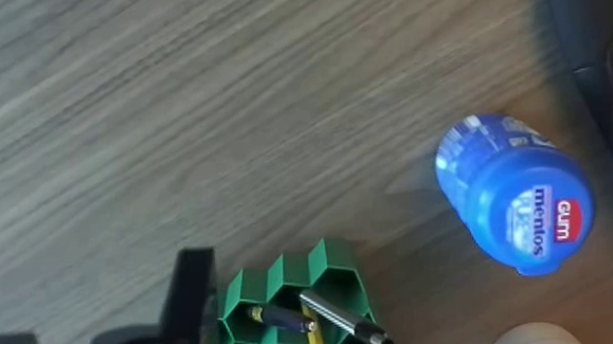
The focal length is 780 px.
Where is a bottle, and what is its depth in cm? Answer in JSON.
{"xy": [514, 195], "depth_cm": 33.7}
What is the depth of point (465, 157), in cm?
38.0
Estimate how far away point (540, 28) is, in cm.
41.4
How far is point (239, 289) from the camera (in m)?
0.436
